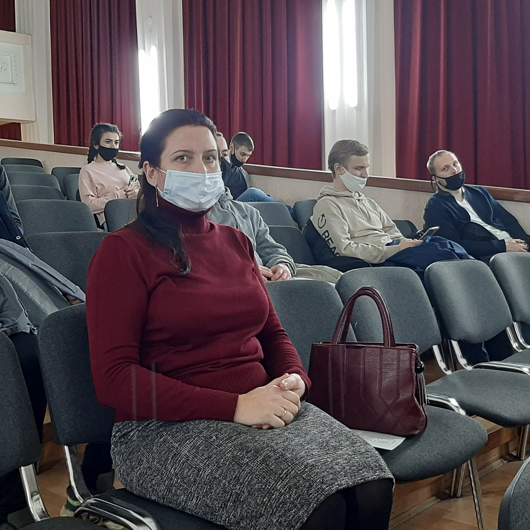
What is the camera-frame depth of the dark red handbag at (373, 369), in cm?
203.3
